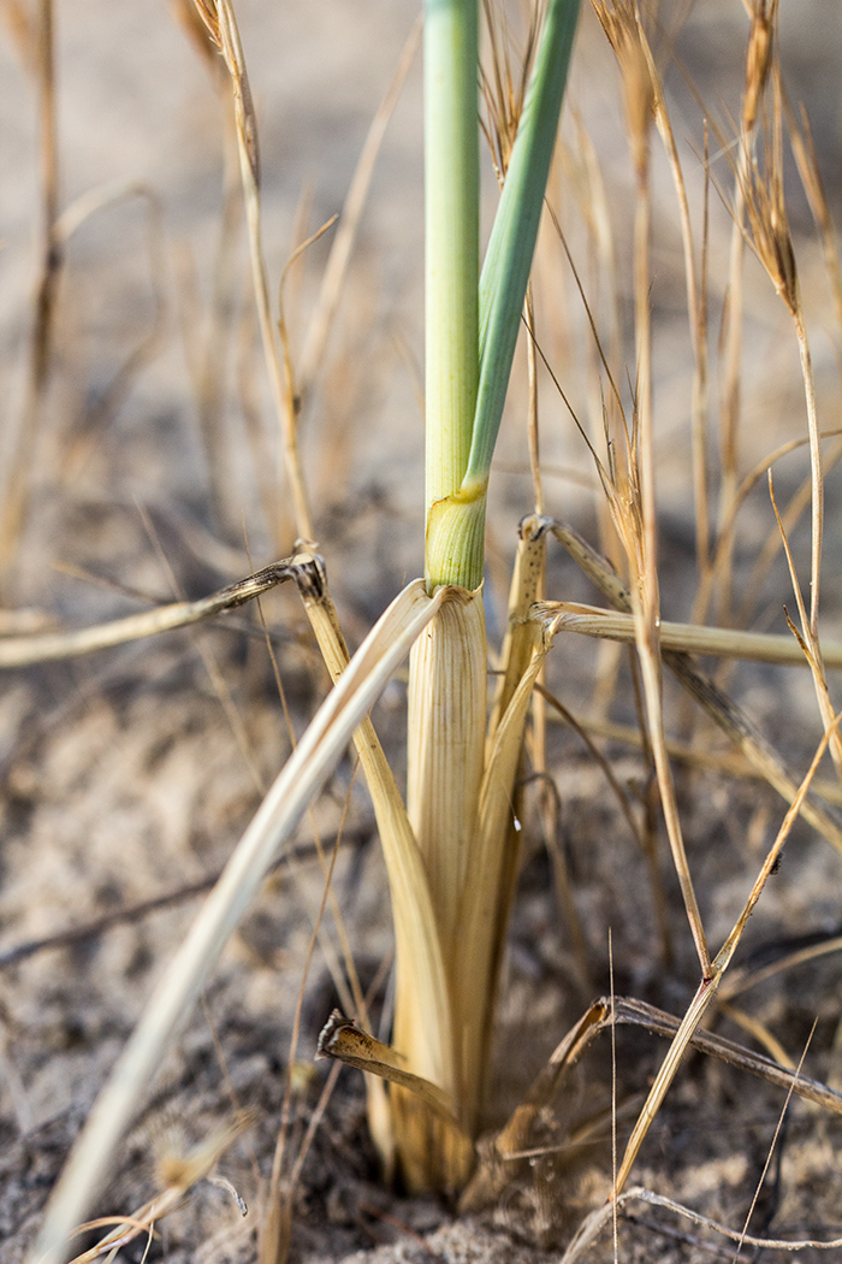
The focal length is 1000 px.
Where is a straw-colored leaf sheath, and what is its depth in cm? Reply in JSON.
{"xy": [405, 889], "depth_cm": 7.9}
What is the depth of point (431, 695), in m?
0.075
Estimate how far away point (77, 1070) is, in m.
0.108
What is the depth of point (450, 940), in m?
0.084
